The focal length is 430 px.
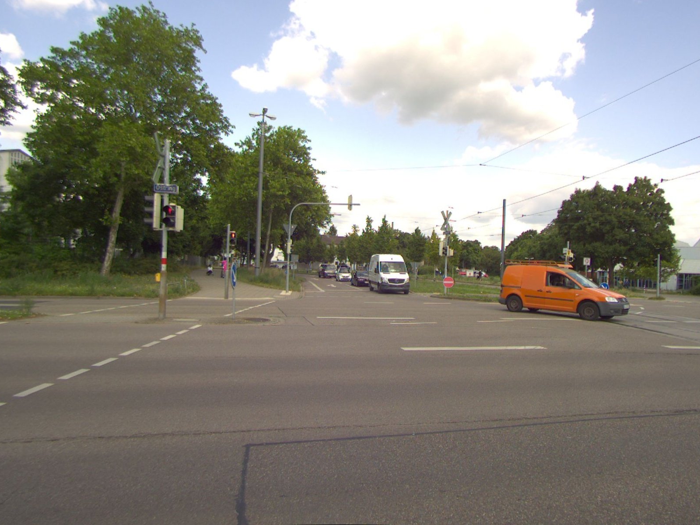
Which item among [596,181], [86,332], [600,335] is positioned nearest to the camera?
[86,332]

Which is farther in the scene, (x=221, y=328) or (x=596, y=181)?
(x=596, y=181)

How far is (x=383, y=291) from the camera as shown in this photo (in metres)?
26.0

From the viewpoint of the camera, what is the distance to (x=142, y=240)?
35934mm

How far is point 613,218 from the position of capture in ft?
158

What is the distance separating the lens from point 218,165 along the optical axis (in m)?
26.5

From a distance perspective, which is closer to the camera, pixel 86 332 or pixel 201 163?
pixel 86 332

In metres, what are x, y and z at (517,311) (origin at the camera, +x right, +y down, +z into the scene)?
(5.90, 1.66, 15.25)

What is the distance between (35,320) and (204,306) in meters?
5.20

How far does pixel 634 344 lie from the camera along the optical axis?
8.79 m

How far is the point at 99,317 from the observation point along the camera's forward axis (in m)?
9.92

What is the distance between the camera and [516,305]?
1819 centimetres

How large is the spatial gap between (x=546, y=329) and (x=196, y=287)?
55.7 feet

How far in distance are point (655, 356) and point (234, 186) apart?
106 feet

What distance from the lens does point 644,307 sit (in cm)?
1973

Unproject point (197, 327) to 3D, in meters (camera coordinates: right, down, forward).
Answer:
(-3.31, 1.34, 9.29)

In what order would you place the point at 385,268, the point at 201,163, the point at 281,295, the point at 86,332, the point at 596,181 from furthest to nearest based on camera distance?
the point at 596,181
the point at 385,268
the point at 201,163
the point at 281,295
the point at 86,332

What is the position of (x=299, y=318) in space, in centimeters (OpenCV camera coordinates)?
(-132, 141, 1122)

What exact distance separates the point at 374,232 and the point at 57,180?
92.5 ft

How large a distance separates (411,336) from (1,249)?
93.3ft

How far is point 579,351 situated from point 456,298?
1370 cm

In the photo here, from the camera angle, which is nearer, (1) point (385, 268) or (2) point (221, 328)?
(2) point (221, 328)

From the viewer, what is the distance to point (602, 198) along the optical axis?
5164 cm
